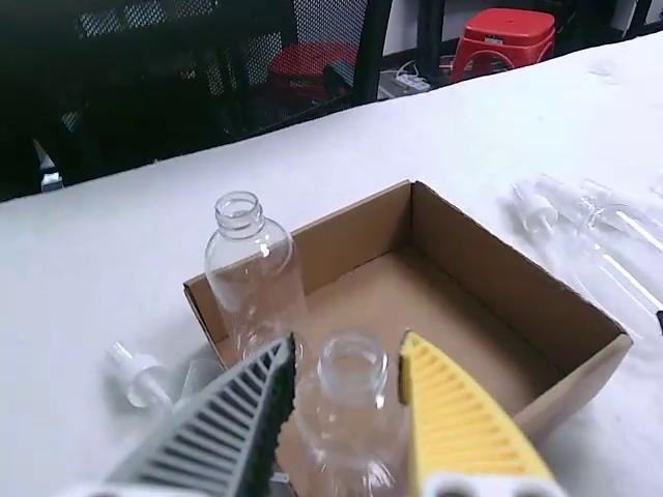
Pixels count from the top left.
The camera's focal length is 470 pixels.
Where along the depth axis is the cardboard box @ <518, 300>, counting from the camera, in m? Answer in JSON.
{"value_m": 0.309}
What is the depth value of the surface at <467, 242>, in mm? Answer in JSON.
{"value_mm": 331}
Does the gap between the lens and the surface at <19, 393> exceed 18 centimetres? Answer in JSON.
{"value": true}
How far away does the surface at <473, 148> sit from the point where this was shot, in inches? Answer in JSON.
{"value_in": 19.2}
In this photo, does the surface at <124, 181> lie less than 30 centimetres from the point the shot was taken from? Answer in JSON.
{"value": false}
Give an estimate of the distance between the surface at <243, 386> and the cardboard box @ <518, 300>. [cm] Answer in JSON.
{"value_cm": 25.2}
